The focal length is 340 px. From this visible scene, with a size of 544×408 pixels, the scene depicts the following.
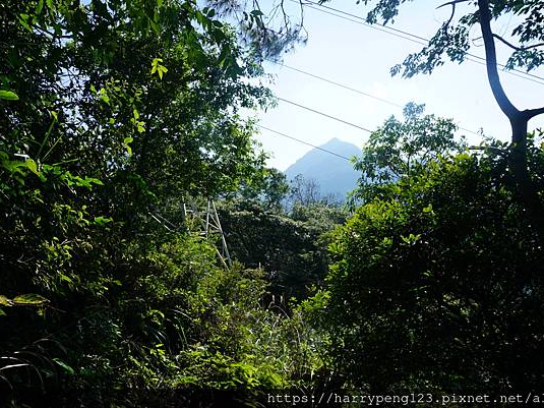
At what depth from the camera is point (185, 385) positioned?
3410 millimetres

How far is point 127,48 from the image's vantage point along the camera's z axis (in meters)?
4.97

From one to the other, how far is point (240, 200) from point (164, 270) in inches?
729

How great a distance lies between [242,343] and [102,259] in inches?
118

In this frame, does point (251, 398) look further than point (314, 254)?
No

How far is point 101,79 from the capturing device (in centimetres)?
333

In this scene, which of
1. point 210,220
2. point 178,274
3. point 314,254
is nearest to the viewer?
point 178,274

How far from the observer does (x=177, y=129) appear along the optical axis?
590cm

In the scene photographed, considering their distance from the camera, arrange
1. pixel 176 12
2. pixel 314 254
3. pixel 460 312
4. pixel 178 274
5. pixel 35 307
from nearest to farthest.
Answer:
pixel 176 12
pixel 35 307
pixel 460 312
pixel 178 274
pixel 314 254

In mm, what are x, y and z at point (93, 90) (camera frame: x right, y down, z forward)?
(-1100, -700, 2108)

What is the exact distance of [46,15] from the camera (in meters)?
2.12

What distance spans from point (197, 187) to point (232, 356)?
10.6 feet

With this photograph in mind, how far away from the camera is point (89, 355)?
89.1 inches

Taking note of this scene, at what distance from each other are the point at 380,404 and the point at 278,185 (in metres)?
18.9

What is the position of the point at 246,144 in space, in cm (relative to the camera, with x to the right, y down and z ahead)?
(-52, -122, 703)

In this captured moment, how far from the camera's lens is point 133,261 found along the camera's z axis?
4214mm

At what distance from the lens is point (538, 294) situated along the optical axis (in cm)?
259

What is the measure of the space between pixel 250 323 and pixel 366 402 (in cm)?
307

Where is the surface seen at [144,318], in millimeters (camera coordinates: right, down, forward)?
(-1403, 1270, 3781)

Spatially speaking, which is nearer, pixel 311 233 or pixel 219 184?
pixel 219 184

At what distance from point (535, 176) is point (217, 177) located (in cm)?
490

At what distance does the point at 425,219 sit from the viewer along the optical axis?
3.01 m
